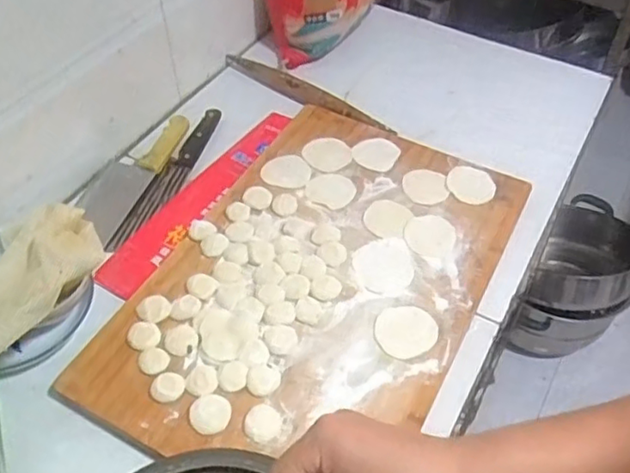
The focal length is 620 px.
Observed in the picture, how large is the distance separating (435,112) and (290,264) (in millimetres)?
454

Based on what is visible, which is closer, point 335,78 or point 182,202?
point 182,202

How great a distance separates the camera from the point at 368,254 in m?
0.80

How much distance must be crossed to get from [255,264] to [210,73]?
474mm

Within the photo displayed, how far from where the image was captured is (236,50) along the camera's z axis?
1.13 meters

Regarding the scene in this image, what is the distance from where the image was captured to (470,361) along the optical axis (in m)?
0.75

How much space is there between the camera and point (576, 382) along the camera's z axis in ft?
4.91

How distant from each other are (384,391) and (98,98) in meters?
0.58

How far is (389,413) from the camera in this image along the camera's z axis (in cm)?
66.4

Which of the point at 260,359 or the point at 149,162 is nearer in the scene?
the point at 260,359

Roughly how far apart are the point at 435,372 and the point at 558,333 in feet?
2.69

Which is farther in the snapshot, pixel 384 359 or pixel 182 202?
pixel 182 202

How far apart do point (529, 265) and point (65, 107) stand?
2.169 feet

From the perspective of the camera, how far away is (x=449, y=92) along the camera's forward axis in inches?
43.31

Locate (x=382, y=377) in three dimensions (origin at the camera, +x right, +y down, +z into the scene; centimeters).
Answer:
(7.5, 15.6, 68.8)

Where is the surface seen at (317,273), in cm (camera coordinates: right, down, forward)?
(0.3, 4.6, 77.7)

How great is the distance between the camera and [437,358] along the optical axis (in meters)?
0.71

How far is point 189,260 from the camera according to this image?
78.3cm

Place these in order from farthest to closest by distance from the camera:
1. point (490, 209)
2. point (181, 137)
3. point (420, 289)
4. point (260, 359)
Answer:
1. point (181, 137)
2. point (490, 209)
3. point (420, 289)
4. point (260, 359)

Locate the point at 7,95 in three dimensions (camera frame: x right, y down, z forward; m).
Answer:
(-0.378, -0.174, 0.763)

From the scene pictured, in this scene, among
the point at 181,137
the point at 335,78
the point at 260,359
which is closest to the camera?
the point at 260,359

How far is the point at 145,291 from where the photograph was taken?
0.76m

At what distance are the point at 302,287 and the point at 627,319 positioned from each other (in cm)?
120.4
